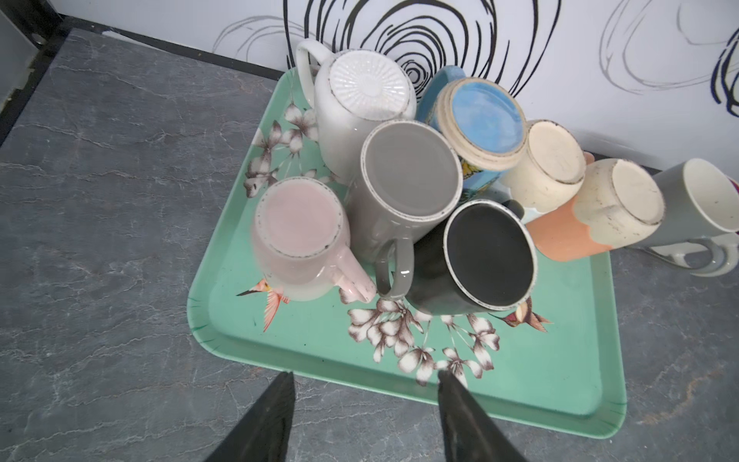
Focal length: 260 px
Hey, the gripper's getting a bit close to the grey mug at (404, 191) — which way should it scoot sideways to back off?
Answer: Left.
Seen from the wrist camera, is moving the green tray at (555, 385) toward the grey mug at (404, 191) a move to the right or to the left?
Answer: Left.
Is the grey mug at (404, 191) supposed to come closer to the camera or go farther from the camera to get to the green tray at (555, 385)?
Answer: Farther.
Using the green tray at (555, 385) as the origin, is the grey mug at (404, 191) up or down along the image's vertical axis?
Answer: Up.
